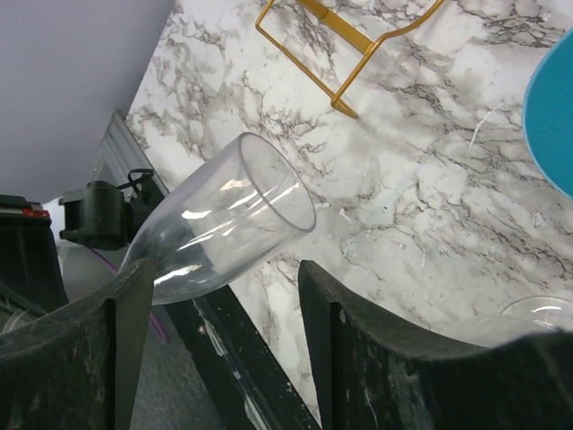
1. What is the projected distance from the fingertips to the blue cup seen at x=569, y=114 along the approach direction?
5.4cm
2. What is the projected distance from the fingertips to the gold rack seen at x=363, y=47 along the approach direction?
24.2cm
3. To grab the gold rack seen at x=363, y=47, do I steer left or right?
right
